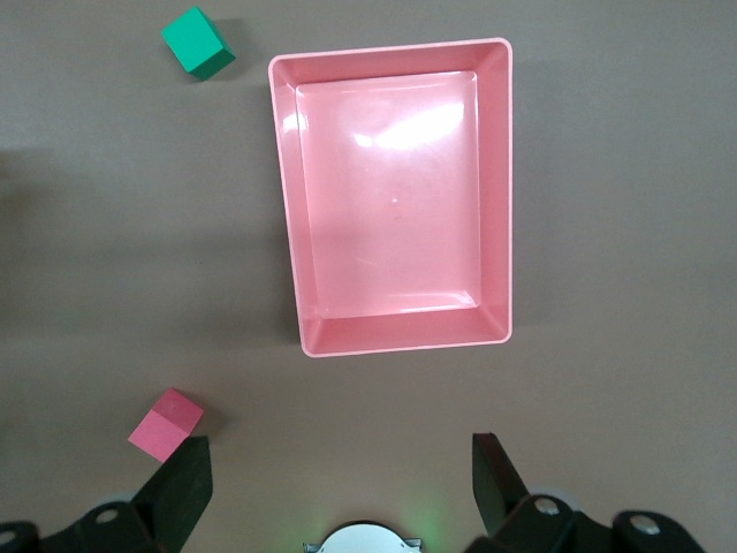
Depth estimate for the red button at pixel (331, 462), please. not in frame
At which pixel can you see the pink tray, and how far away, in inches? (392, 341), 20.7in
